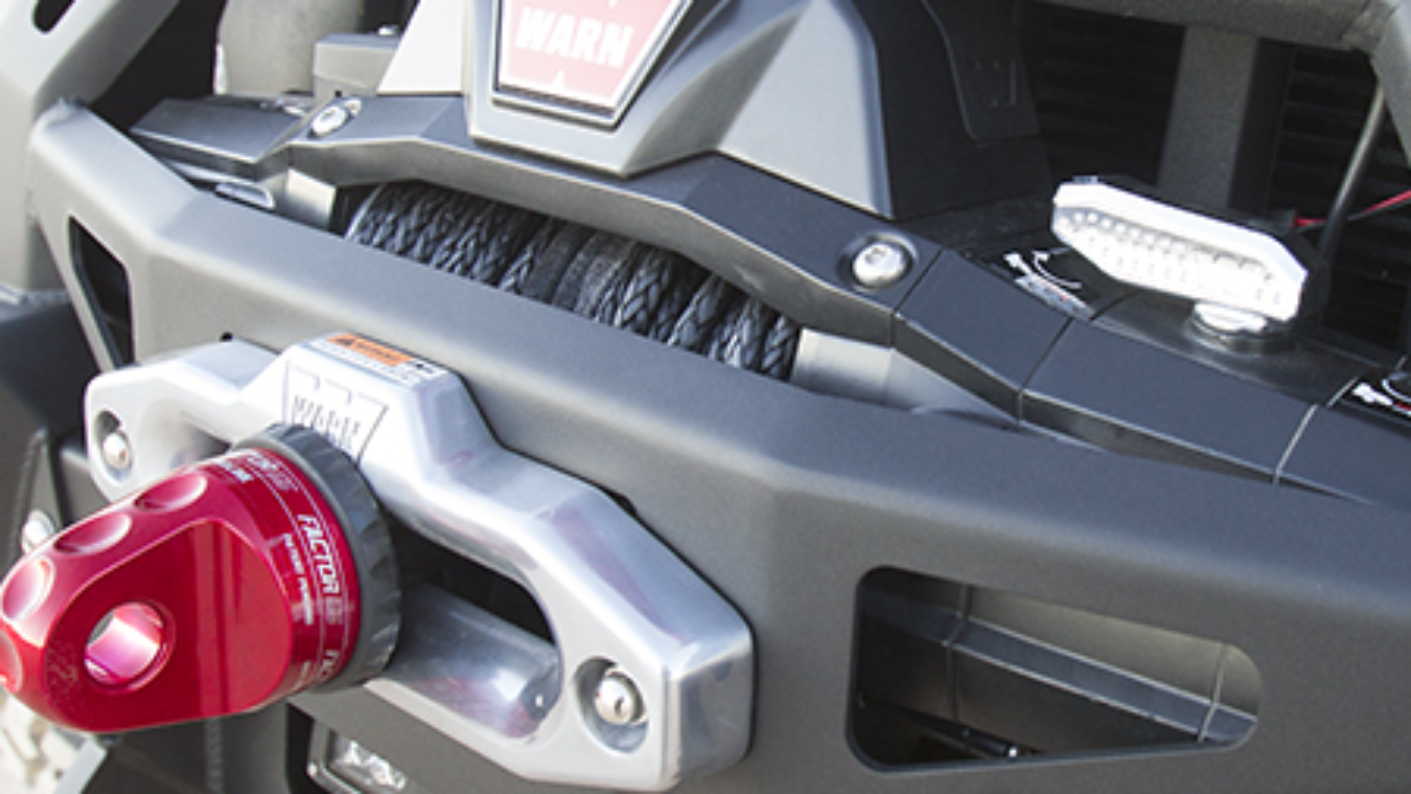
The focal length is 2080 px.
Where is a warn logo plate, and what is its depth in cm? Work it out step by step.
Pixel: (581, 32)
Edge pixels: (500, 45), (681, 17)
Apparent size = √((681 - 500)² + (45 - 17)²) = 183 px
Real size ≈ 6.9 cm
Depth = focal length · real size / apparent size = 2080 · 6.9 / 183 = 78.4 cm
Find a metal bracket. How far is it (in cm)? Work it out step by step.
Pixel: (496, 513)
Edge pixels: (177, 356), (741, 751)
Apparent size = √((741 - 177)² + (751 - 356)²) = 689 px
Real size ≈ 23.2 cm
Depth = focal length · real size / apparent size = 2080 · 23.2 / 689 = 70.0 cm
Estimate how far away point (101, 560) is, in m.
0.66
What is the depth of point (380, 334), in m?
0.76
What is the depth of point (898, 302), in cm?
69.0
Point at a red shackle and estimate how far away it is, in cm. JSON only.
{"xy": [205, 594], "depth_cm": 67.3}
